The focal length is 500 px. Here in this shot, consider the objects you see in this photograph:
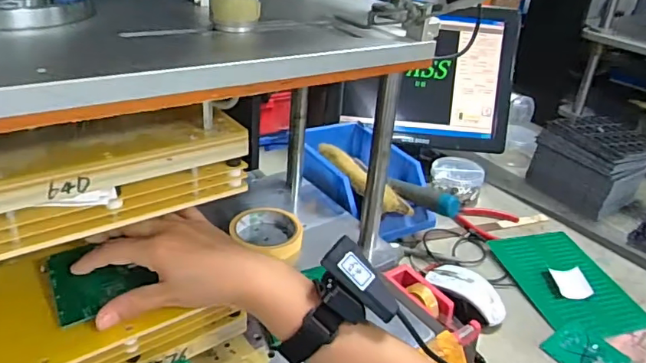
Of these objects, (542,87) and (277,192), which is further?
(542,87)

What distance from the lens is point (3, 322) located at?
1.330 feet

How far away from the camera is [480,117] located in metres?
0.95

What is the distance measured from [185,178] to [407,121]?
0.69 metres

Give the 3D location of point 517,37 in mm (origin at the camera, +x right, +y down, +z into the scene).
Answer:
(375, -276, 929)

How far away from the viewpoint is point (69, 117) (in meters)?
0.29

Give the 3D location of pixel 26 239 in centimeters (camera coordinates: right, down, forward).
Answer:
(-18.4, 3.5, 32.9)

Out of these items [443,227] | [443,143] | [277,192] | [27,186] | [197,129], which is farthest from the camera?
[443,143]

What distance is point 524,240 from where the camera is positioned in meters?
0.78

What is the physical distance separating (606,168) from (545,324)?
38.7 centimetres

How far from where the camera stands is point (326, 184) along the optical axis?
0.78m

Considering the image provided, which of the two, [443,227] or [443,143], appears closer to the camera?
[443,227]

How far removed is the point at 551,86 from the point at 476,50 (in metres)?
0.42

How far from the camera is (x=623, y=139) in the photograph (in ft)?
3.02

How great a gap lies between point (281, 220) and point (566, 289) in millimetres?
434

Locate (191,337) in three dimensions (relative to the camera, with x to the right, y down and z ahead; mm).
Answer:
(-112, 133, 448)

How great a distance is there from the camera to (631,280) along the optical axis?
29.85 inches

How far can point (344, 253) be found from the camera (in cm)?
39.3

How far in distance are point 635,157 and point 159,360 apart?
89.1 cm

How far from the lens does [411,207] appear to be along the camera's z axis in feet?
2.52

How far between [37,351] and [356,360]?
0.23 meters

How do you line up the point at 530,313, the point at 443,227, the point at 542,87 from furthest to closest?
the point at 542,87 > the point at 443,227 > the point at 530,313

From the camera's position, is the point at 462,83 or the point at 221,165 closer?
the point at 221,165
